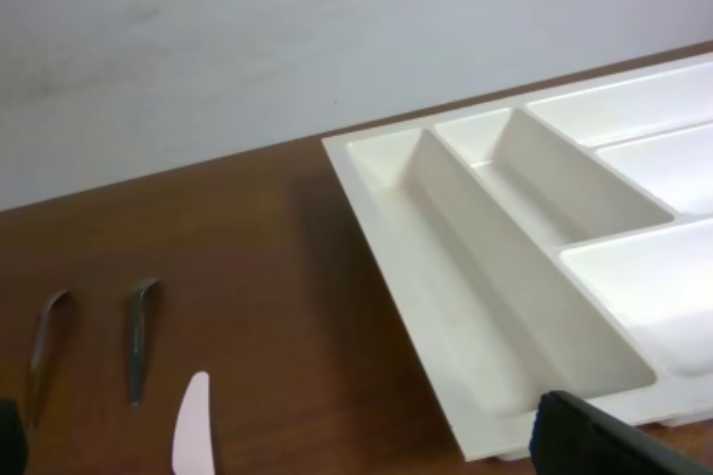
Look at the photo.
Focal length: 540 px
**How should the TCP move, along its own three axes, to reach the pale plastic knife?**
left by 0.050 meters, down by 0.163 meters and forward by 0.138 meters

